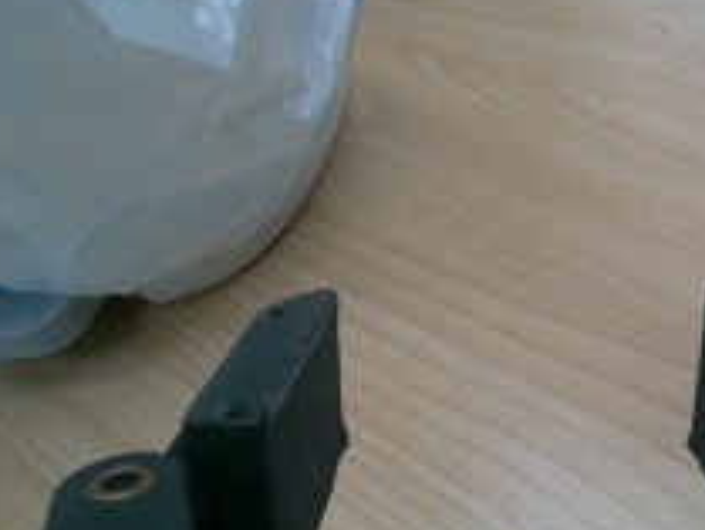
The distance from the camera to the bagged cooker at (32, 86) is 7 inches.
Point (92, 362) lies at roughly 10 inches from the camera.
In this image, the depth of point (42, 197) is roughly 8 inches.
